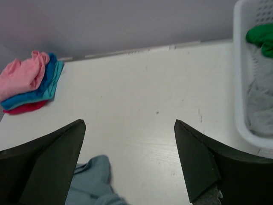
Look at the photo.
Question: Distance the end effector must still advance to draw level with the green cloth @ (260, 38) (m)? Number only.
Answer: 0.289

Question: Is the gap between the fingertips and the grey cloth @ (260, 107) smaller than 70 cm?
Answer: yes

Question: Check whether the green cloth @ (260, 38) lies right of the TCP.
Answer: yes

